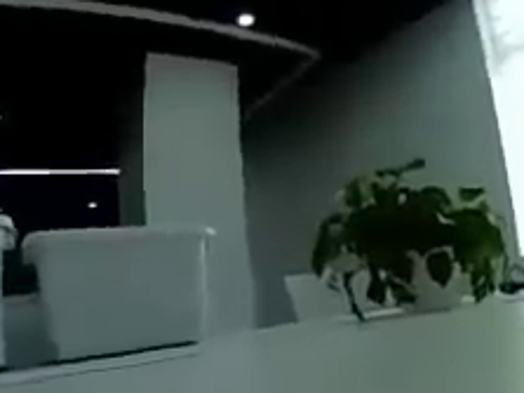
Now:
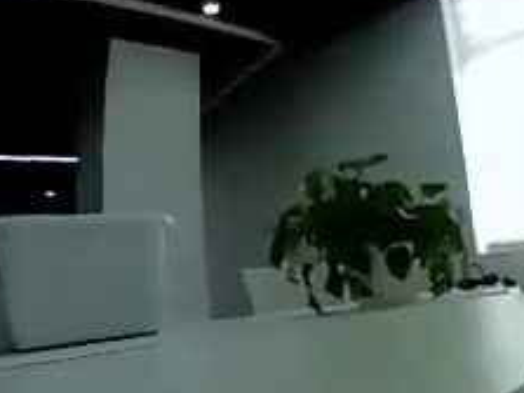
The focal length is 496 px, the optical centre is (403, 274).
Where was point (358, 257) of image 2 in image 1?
[399, 263]
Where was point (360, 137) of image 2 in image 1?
[401, 143]
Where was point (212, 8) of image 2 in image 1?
[247, 19]
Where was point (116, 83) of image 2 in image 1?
[154, 96]
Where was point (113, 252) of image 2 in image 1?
[154, 264]
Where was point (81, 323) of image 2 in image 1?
[122, 334]
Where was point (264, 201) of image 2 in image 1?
[308, 208]
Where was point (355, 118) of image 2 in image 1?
[395, 124]
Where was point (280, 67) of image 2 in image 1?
[319, 75]
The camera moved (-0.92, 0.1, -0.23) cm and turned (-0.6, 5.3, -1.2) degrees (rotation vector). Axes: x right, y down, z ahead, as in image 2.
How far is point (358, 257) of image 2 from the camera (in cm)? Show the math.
In image 1: (399, 263)
Lens distortion: small
With the camera's turn undone = (399, 263) rotated by (0.6, -5.3, 1.2) degrees = (353, 257)
Parallax in x = 353 - 358 = -5 px, too small to triangulate
Depth ≈ 102.7 cm
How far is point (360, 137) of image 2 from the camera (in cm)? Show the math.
In image 1: (401, 143)
Lens distortion: small
With the camera's turn undone = (401, 143) rotated by (0.6, -5.3, 1.2) degrees = (358, 136)
Parallax in x = 358 - 360 = -2 px, too small to triangulate
Depth ≈ 319.5 cm
